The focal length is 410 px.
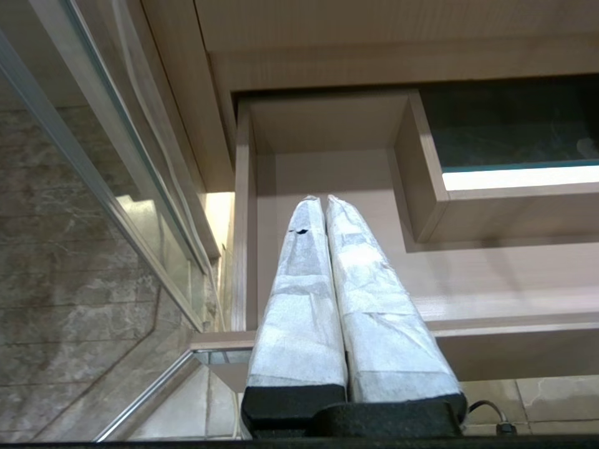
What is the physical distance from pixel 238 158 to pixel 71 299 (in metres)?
0.51

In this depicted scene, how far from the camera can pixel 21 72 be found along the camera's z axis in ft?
0.90

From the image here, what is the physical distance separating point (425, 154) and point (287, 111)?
218mm

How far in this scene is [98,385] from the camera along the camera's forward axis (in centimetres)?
72.5

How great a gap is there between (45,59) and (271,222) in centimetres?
38.6

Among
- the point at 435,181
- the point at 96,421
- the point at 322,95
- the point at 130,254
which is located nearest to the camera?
the point at 435,181

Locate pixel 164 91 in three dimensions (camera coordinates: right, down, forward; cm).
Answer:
(-17.3, -17.0, 51.8)

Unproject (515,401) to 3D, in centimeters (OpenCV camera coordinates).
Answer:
(38.5, 31.6, 73.3)

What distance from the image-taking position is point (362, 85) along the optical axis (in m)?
0.62

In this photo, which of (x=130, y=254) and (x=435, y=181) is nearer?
(x=435, y=181)

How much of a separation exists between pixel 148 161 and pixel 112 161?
4.43 inches

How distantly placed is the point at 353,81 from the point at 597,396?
2.307 feet

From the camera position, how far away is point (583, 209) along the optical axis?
1.872ft

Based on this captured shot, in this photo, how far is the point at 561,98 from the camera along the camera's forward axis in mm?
826

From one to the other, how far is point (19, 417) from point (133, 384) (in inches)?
7.93

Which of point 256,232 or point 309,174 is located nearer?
point 256,232

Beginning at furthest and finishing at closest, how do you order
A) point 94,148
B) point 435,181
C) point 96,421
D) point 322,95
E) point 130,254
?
1. point 130,254
2. point 96,421
3. point 322,95
4. point 435,181
5. point 94,148

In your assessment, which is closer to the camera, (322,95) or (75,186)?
(322,95)

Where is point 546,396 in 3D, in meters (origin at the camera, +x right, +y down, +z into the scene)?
(0.442, 0.309, 0.738)

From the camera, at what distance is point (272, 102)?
614 mm

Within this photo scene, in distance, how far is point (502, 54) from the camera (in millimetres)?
545

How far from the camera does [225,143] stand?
2.091 feet

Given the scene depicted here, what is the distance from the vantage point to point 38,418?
69.9 cm
